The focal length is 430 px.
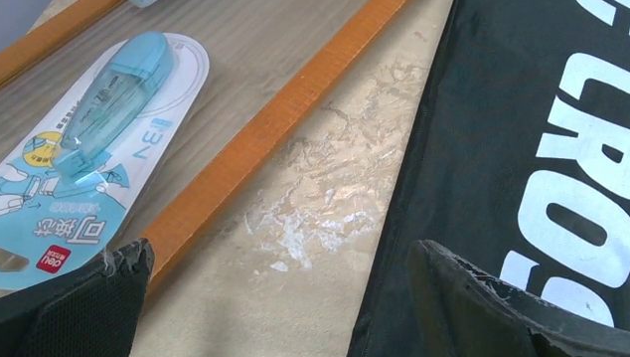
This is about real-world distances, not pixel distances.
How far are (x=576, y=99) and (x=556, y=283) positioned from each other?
0.107 m

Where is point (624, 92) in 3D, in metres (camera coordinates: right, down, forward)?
(0.168, -0.046, 0.231)

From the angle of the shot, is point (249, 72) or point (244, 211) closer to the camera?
point (244, 211)

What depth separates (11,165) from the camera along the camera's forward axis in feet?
0.703

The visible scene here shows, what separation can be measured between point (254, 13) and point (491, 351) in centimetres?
25.5

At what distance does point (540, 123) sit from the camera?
225 millimetres

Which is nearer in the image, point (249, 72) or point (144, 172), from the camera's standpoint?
point (144, 172)

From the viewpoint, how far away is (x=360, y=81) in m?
0.269

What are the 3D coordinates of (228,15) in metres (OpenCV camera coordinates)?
(-0.058, -0.109, 0.284)

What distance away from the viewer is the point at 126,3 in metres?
0.290

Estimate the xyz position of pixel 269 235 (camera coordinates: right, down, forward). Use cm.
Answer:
(-2.3, 2.9, 21.5)

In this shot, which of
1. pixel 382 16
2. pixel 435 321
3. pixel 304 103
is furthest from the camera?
pixel 382 16

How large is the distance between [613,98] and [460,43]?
3.48 inches

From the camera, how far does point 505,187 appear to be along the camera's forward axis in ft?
0.688

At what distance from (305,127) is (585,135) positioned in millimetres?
148

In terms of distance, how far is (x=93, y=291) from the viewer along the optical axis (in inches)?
4.18

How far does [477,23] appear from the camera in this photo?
0.269 metres

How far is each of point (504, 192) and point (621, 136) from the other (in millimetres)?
71

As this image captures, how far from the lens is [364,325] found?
0.185 metres

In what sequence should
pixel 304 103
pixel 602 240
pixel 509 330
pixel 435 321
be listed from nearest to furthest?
pixel 509 330 → pixel 435 321 → pixel 602 240 → pixel 304 103

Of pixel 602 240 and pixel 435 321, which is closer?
pixel 435 321

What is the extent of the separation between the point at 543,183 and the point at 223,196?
0.156m

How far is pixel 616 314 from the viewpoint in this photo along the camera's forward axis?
17.4 cm
